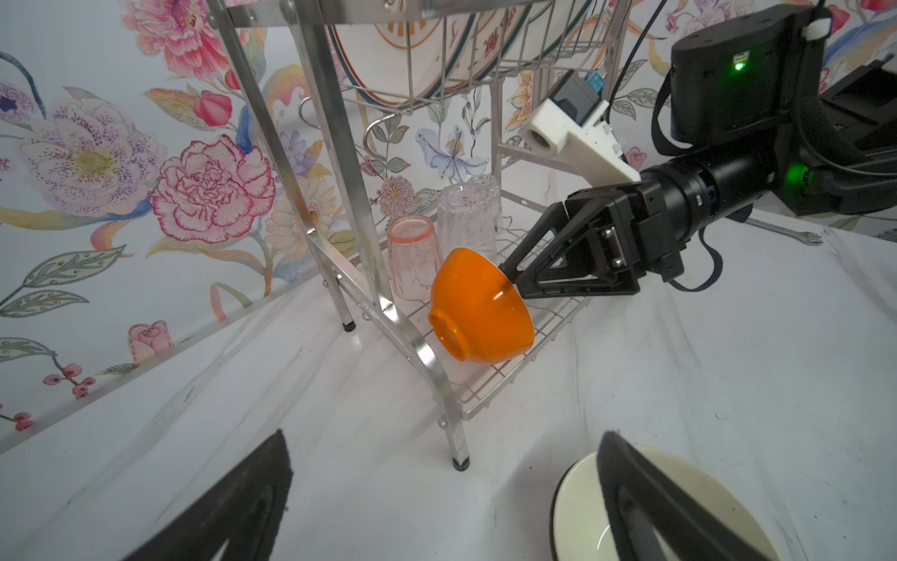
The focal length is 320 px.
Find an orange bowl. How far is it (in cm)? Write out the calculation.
Pixel: (481, 320)
Edges: (443, 263), (507, 359)
Apparent span = √((507 − 443)² + (359 − 263)²) = 115 px
Actual span ≈ 10.0 cm
Depth = focal length × actual span / apparent span = 320 × 10.0 / 115 = 27.8 cm
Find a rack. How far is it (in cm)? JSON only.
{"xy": [416, 343], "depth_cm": 22.5}
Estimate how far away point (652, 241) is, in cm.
20.7
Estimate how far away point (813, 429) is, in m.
0.29
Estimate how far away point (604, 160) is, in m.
0.23
